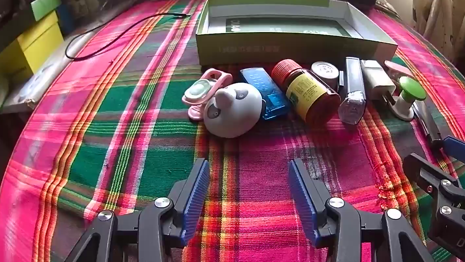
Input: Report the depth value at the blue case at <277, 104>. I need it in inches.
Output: Close to 6 in.
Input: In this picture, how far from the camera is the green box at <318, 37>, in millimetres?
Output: It's about 186 mm away.
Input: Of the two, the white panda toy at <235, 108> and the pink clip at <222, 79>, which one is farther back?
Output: the pink clip
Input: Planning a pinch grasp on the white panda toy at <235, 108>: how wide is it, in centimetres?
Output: I'd estimate 3 cm.
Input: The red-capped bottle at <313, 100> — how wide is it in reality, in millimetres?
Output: 28 mm wide.
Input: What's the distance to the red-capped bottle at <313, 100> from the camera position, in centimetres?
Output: That's 13 cm.
